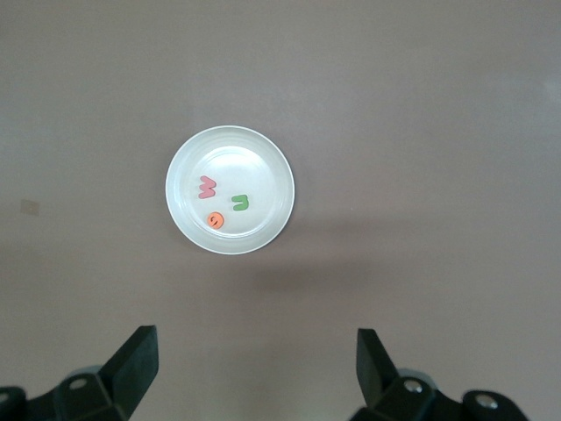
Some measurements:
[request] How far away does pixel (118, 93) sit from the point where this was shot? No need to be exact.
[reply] Roughly 53 cm.
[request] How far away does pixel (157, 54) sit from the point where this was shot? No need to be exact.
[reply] Roughly 52 cm.
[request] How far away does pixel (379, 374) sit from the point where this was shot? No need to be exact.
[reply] Roughly 11 cm.
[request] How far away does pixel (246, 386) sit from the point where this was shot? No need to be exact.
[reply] Roughly 58 cm.
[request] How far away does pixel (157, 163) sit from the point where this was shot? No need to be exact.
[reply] Roughly 54 cm.
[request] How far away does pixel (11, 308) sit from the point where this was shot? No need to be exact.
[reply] Roughly 58 cm.
